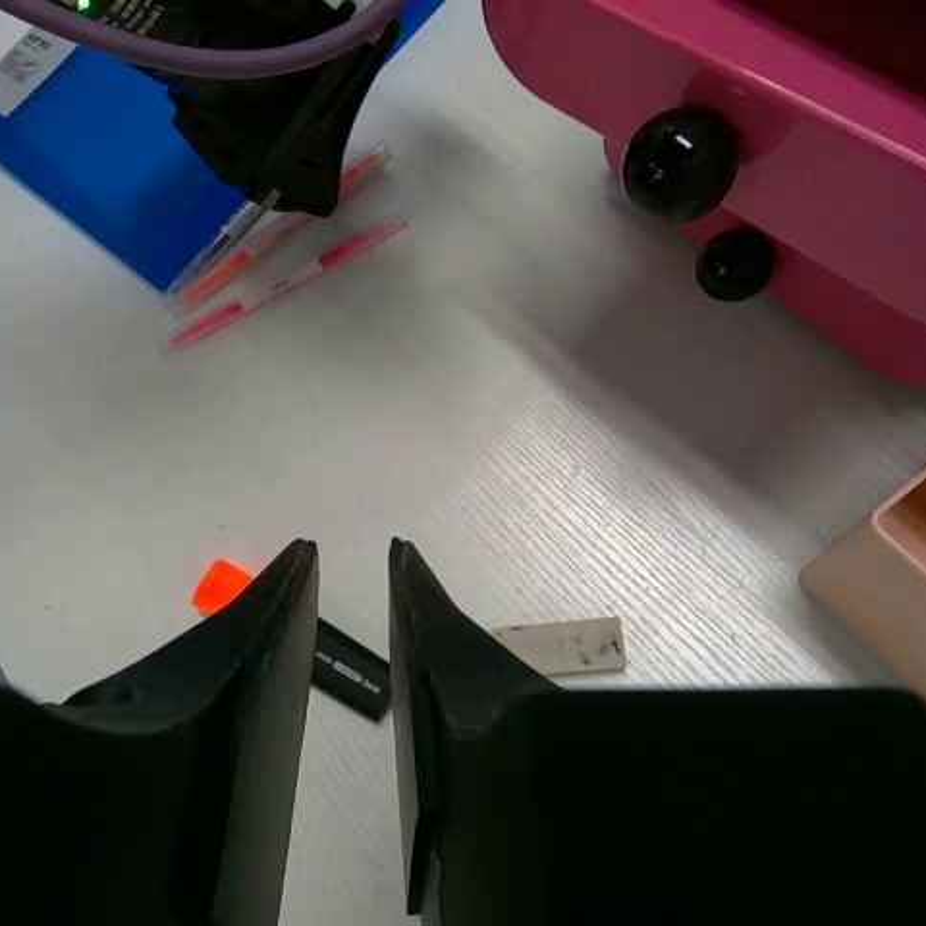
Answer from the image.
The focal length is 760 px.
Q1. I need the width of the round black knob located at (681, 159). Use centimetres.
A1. about 2.9cm

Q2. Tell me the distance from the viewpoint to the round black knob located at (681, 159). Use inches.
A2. about 7.9in

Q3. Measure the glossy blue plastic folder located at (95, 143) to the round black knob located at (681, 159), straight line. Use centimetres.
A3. about 39.5cm

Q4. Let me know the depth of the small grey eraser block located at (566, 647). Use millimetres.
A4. about 307mm

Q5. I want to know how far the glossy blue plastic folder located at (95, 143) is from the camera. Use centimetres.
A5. about 47.0cm

